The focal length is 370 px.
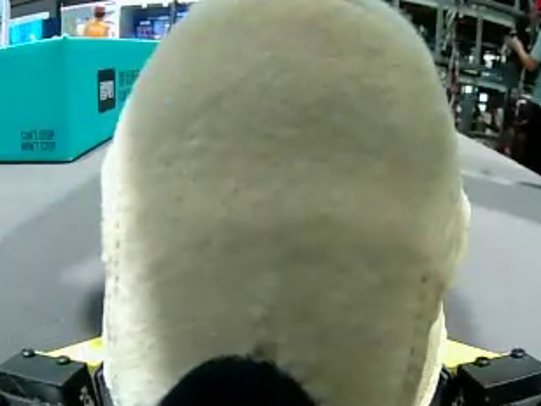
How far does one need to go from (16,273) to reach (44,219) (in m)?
0.075

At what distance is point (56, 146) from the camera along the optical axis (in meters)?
0.362

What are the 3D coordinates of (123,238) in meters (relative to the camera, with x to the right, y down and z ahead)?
(-0.026, 0.006, 0.062)

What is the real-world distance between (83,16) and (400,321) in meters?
6.273

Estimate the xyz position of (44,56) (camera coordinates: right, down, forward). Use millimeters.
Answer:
(-245, -156, 323)

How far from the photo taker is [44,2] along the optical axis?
464.6 centimetres

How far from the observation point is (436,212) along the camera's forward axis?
0.201 ft

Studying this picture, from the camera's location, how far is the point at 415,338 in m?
0.060

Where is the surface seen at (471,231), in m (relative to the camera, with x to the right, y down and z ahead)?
(0.154, 0.022, 0.254)

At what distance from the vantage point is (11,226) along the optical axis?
227 mm

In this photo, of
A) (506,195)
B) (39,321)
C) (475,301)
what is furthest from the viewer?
(506,195)

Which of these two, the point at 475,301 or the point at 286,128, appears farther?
the point at 475,301

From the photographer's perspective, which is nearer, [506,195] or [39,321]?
[39,321]

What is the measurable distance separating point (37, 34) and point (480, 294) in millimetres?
6310

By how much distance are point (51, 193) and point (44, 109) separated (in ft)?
0.402

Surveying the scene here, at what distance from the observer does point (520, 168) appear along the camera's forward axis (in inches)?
18.87

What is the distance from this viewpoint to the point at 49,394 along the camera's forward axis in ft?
0.203

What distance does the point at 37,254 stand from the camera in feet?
0.643

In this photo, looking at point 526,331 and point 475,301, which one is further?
point 475,301

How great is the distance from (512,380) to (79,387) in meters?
0.098

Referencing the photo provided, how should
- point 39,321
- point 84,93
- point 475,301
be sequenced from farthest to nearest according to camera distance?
point 84,93 → point 475,301 → point 39,321

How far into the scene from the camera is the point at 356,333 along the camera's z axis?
57mm

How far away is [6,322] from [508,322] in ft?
0.815
